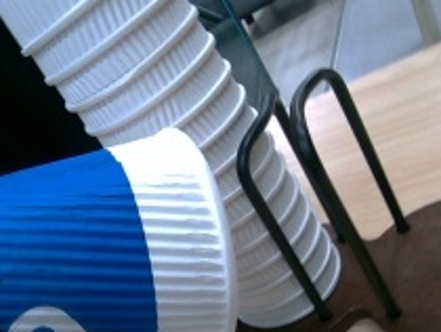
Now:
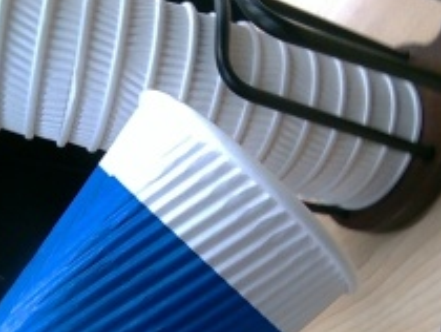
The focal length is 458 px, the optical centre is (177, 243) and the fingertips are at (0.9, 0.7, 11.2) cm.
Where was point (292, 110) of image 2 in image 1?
[265, 217]
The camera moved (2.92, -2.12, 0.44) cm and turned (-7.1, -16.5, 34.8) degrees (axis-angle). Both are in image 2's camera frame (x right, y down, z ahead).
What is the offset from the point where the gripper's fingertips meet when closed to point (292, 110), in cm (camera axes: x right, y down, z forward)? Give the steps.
In image 1: (265, 217)
Lens distortion: small
Corrected for the turn = (265, 217) rotated by (7.1, 16.5, -34.8) degrees = (355, 64)
Parallax in x = 355 - 292 = 63 px
Pixels from centre = 355 - 177 = 178 px
Depth = (focal length * move right - pixels from centre * move ahead) / parallax = (458 * 2.92 - 178 * 0.44) / 63 = (1337.36 - 78.32) / 63 = 1259.04 / 63 = 20.0 cm
Right of the camera = (x - centre x) * depth / focal length = (292 - 177) * 20.0 / 458 = 5.0 cm
Down from the camera = (y - centre y) * depth / focal length = (110 - 243) * 20.0 / 458 = -5.8 cm
From the fingertips = (right, down, depth) - fingertips = (5.0, -5.8, 20.0) - (0.9, 0.7, 11.2) = (4.1, -6.5, 8.8) cm
Between the fingers? no
